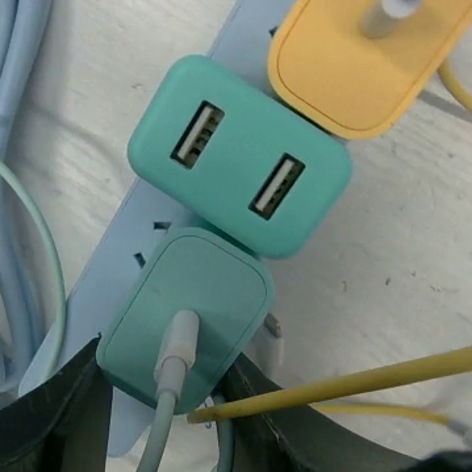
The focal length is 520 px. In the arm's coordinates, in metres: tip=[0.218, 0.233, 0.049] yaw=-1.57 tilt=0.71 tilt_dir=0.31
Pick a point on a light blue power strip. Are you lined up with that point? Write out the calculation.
Light blue power strip: at (141, 221)
Going straight down, the gripper lands at: (163, 351)
Gap right in the picture ≈ -0.009 m
Gap up in the picture ≈ 0.037 m
Picture right, in the arm's axes = (cos(yaw), sin(yaw)) = (cos(-1.57), sin(-1.57)) = (0.001, -1.000)
Picture up, in the arm's axes = (-sin(yaw), cos(yaw)) = (1.000, 0.001)
Move = gap right × picture right + gap up × picture up = -0.009 × (0.001, -1.000) + 0.037 × (1.000, 0.001) = (0.037, 0.009) m
New position = tip + move = (0.218, 0.233) + (0.037, 0.009) = (0.255, 0.242) m
Length of the move = √(0.037² + 0.009²) = 0.038 m
Lined up (within 0.02 m)? 0.038 ≥ 0.02, so no
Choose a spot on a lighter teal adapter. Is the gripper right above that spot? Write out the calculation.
Lighter teal adapter: at (250, 166)
Going straight down, the gripper lands at: (163, 351)
Gap right in the picture ≈ 0.027 m
Gap up in the picture ≈ 0.051 m
Picture right, in the arm's axes = (cos(yaw), sin(yaw)) = (cos(-1.57), sin(-1.57)) = (0.001, -1.000)
Picture up, in the arm's axes = (-sin(yaw), cos(yaw)) = (1.000, 0.001)
Move = gap right × picture right + gap up × picture up = 0.027 × (0.001, -1.000) + 0.051 × (1.000, 0.001) = (0.051, -0.027) m
New position = tip + move = (0.218, 0.233) + (0.051, -0.027) = (0.269, 0.206) m
Length of the move = √(0.051² + (-0.027)²) = 0.058 m
Lined up (within 0.02 m)? 0.058 ≥ 0.02, so no
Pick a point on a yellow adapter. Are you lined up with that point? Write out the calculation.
Yellow adapter: at (351, 83)
Going straight down, the gripper lands at: (163, 351)
Gap right in the picture ≈ 0.045 m
Gap up in the picture ≈ 0.066 m
Picture right, in the arm's axes = (cos(yaw), sin(yaw)) = (cos(-1.57), sin(-1.57)) = (0.001, -1.000)
Picture up, in the arm's axes = (-sin(yaw), cos(yaw)) = (1.000, 0.001)
Move = gap right × picture right + gap up × picture up = 0.045 × (0.001, -1.000) + 0.066 × (1.000, 0.001) = (0.066, -0.045) m
New position = tip + move = (0.218, 0.233) + (0.066, -0.045) = (0.284, 0.188) m
Length of the move = √(0.066² + (-0.045)²) = 0.080 m
Lined up (within 0.02 m)? 0.080 ≥ 0.02, so no
